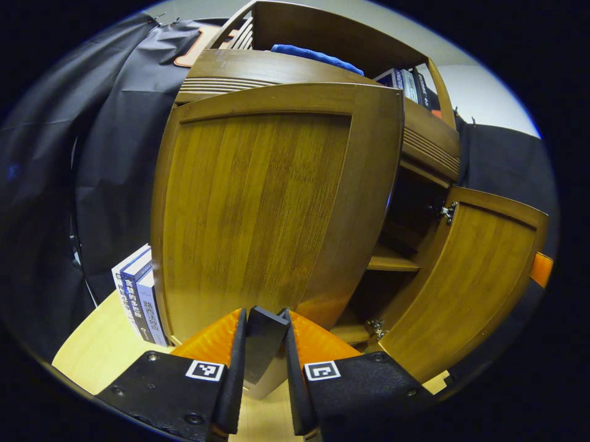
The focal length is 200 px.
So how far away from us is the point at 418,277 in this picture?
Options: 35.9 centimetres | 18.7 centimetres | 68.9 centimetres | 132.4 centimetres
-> 35.9 centimetres
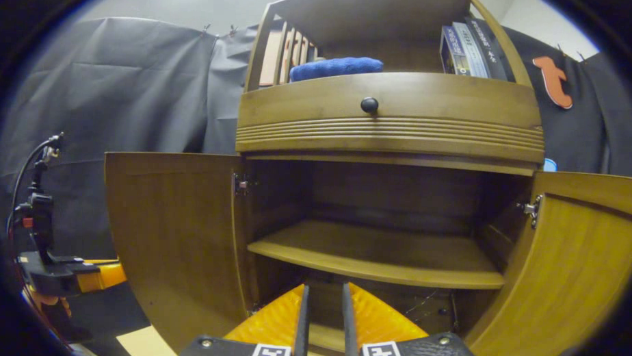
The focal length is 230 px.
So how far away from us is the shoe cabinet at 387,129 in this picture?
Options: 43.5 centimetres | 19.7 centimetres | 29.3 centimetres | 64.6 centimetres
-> 29.3 centimetres
